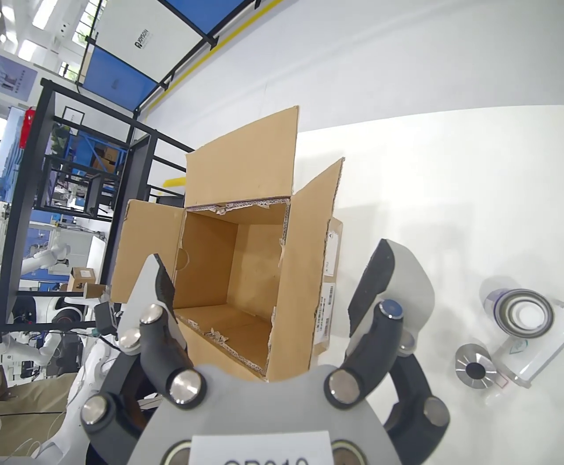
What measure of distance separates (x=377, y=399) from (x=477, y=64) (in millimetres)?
1220

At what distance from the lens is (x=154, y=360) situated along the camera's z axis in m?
0.065

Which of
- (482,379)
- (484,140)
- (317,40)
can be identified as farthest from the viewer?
(317,40)

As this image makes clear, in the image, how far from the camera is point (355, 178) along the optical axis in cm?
39.5

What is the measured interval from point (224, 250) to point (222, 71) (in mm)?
2423

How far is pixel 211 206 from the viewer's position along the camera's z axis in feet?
1.332

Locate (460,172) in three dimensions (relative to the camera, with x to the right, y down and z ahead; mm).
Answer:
(257, -78, 291)

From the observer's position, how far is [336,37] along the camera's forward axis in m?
1.307

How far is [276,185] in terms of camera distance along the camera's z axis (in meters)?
0.293

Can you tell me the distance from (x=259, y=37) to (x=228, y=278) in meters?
2.321

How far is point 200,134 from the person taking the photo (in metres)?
2.222

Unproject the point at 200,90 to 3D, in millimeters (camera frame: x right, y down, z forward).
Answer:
(-944, -1618, 2460)

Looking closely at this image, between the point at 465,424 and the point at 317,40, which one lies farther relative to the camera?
the point at 317,40

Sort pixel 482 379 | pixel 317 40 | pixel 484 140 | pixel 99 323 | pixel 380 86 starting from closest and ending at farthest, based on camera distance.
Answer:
pixel 482 379, pixel 484 140, pixel 99 323, pixel 380 86, pixel 317 40

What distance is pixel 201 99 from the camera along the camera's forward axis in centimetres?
238.7

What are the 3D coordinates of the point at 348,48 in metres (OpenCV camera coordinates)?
(0.414, -1.077, 1.226)

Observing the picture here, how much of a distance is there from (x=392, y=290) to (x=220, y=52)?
10.243 ft

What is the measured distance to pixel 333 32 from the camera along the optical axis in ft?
4.360

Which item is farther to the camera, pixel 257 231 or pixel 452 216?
pixel 257 231

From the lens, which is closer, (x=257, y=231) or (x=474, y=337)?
(x=474, y=337)

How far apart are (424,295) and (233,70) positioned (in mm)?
2587

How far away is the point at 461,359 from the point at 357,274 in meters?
0.167

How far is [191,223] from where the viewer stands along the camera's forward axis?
1.577 feet
